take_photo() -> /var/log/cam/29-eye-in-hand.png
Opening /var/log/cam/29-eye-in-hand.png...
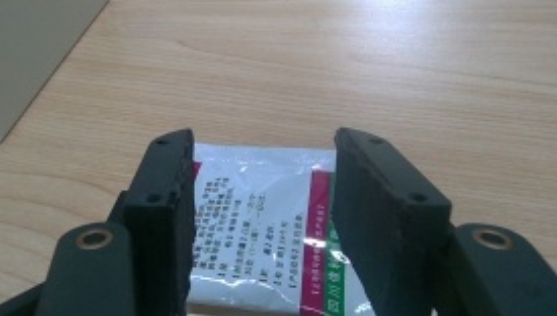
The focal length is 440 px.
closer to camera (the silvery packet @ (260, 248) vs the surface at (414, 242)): The surface at (414, 242).
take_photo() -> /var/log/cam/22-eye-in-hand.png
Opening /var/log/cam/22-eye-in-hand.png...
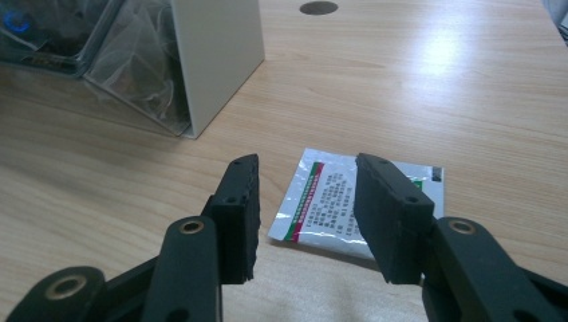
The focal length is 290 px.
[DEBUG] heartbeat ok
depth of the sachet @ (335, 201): 16 centimetres.
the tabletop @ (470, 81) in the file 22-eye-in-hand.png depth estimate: 24 centimetres.
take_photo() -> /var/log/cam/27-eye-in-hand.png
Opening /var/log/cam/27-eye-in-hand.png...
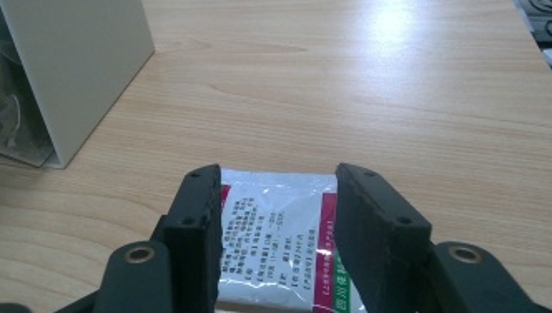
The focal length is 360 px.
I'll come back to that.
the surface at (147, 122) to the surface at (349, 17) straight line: 18 centimetres.
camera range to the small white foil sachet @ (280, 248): 15 centimetres.
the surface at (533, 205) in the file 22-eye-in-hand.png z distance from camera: 16 centimetres.
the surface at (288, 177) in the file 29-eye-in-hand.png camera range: 17 centimetres.
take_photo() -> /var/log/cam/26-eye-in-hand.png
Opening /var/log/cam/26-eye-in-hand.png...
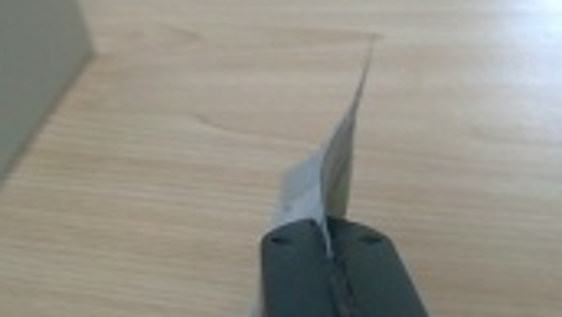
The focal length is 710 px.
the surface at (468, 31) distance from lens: 27 centimetres.
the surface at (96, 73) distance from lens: 28 centimetres.
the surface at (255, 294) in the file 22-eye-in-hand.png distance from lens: 14 centimetres.
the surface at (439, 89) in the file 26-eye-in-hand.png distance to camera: 24 centimetres.
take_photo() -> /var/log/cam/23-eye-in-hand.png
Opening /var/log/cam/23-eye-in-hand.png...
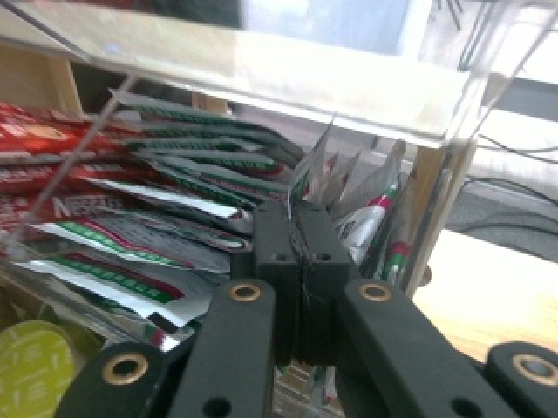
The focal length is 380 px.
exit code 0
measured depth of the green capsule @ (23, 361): 21 centimetres.
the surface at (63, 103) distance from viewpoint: 27 centimetres.
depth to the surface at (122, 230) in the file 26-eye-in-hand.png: 21 centimetres.
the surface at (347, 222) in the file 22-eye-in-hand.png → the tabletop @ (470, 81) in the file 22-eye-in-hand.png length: 18 centimetres.
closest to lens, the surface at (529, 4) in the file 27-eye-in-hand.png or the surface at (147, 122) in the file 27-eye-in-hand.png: The surface at (147, 122) in the file 27-eye-in-hand.png.
